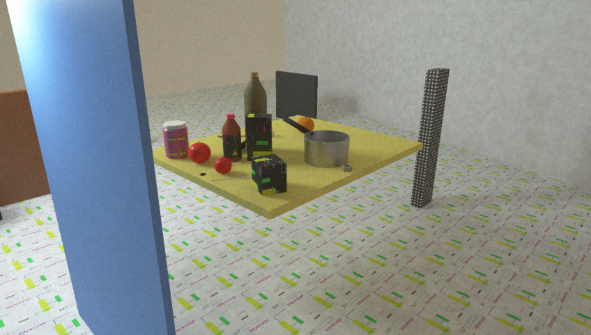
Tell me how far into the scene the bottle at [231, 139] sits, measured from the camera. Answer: ~1.44 metres
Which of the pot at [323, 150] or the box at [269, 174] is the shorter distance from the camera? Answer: the box
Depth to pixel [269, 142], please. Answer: ~1.46 metres
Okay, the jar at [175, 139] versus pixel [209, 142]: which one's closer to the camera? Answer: the jar at [175, 139]
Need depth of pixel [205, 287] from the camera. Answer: ~1.73 metres
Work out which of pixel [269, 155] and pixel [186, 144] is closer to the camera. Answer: pixel [269, 155]
